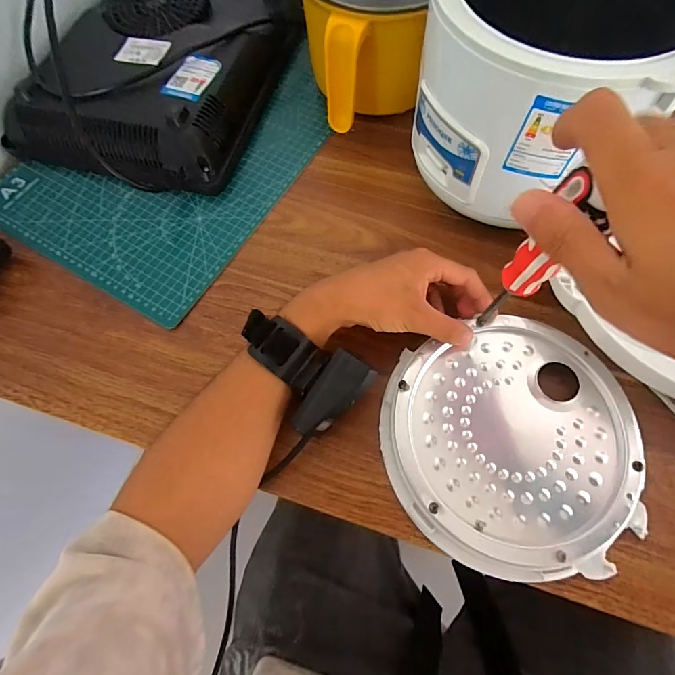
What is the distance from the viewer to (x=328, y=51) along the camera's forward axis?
0.36m

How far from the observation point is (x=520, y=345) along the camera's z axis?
1.109 feet

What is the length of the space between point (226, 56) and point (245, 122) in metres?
0.07

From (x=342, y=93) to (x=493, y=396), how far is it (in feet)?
1.06

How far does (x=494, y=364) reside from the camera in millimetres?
336

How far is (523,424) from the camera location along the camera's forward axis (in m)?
0.32

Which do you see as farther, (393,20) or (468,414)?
(393,20)

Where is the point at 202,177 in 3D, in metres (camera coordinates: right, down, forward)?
(-0.143, -0.172, 0.423)

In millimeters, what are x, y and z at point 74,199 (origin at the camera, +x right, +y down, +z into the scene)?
(-286, -152, 442)

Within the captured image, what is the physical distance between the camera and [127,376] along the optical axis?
0.37 meters

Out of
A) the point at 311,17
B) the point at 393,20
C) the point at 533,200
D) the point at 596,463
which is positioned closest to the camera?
the point at 533,200

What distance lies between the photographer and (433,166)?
14.21 inches

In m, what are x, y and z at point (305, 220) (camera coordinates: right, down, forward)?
(-0.033, -0.124, 0.416)

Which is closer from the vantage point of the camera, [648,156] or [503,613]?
[648,156]

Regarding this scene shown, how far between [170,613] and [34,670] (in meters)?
0.06

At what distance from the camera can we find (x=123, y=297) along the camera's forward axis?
0.40m

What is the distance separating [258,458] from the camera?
11.88 inches

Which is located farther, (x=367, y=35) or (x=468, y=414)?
(x=367, y=35)

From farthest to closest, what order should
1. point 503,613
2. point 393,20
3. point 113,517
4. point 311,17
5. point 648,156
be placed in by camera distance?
point 503,613 > point 311,17 > point 393,20 > point 113,517 > point 648,156

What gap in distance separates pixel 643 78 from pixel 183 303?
39.0 centimetres

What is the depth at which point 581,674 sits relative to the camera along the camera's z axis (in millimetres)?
402

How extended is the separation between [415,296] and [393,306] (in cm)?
2.1

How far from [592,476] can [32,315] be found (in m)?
0.51
